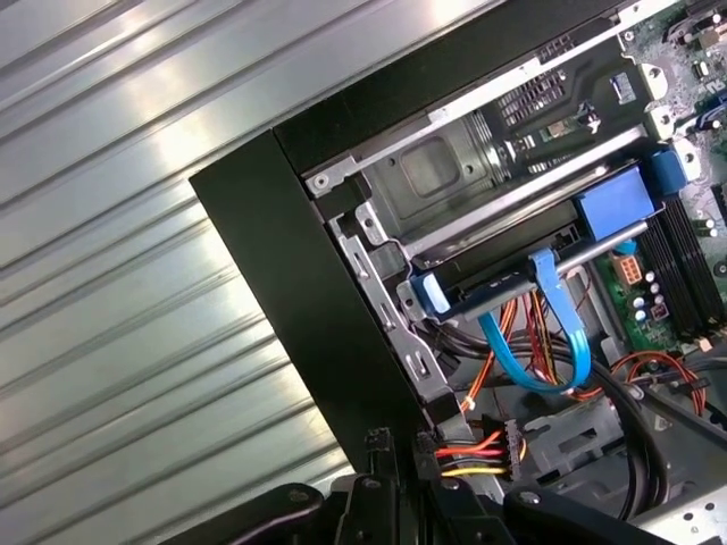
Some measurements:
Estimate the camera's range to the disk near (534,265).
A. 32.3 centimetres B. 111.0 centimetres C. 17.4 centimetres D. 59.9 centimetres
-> C. 17.4 centimetres
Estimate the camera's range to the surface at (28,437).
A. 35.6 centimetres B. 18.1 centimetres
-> A. 35.6 centimetres
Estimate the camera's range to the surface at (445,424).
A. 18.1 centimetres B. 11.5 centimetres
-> A. 18.1 centimetres
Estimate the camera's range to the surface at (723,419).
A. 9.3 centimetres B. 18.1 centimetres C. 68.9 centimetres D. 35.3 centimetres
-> D. 35.3 centimetres
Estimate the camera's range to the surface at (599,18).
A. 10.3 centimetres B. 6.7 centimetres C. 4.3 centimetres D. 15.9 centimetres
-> D. 15.9 centimetres
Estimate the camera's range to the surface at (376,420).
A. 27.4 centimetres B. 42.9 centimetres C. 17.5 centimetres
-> C. 17.5 centimetres
